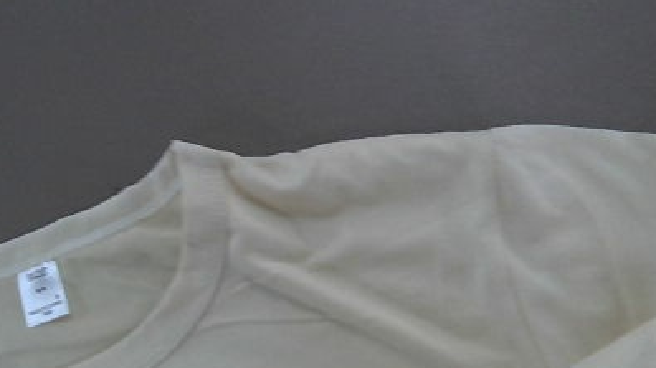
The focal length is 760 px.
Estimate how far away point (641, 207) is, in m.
0.284
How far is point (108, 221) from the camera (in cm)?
33.7
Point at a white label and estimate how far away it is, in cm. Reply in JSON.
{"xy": [42, 291], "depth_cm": 34.1}
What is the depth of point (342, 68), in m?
0.321
